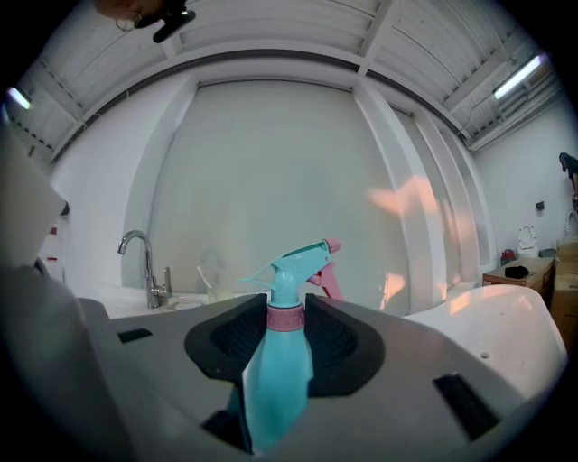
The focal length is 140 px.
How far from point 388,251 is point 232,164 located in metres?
1.060

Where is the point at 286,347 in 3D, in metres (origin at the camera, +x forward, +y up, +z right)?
(0.082, -0.089, -0.002)

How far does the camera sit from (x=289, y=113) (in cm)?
84.8

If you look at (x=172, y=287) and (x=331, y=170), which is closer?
(x=172, y=287)

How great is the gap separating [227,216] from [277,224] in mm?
254

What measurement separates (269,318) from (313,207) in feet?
2.156

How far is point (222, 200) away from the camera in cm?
64.6

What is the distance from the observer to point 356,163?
826 mm

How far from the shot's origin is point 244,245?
2.023 feet

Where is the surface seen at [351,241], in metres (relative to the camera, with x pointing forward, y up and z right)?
(0.702, -0.069, 0.336)

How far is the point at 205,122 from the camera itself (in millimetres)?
744

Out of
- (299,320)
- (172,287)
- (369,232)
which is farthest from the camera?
(369,232)

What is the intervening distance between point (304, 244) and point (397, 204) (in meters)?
0.759

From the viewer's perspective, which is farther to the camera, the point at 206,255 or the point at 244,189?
the point at 244,189

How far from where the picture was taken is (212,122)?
2.459 ft

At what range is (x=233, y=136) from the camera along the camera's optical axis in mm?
739

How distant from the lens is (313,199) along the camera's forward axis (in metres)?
0.717

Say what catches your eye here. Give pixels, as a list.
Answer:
- bottle (275, 361)
